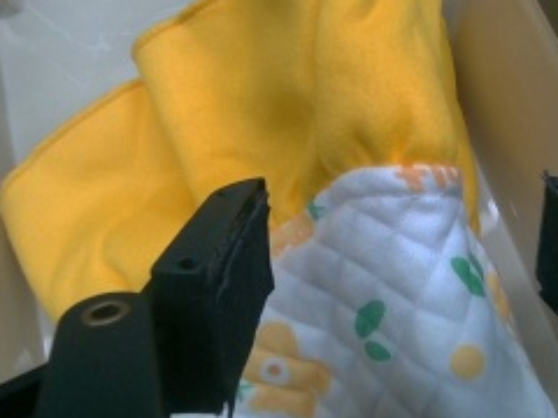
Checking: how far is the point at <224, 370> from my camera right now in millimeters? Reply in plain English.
It's roughly 77 millimetres from the lens.
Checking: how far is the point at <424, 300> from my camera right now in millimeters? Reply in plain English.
It's roughly 102 millimetres from the lens.
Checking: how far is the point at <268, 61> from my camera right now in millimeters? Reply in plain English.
It's roughly 134 millimetres from the lens.
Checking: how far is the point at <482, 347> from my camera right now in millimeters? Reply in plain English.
It's roughly 100 millimetres from the lens.
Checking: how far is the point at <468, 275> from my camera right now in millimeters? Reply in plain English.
It's roughly 104 millimetres from the lens.
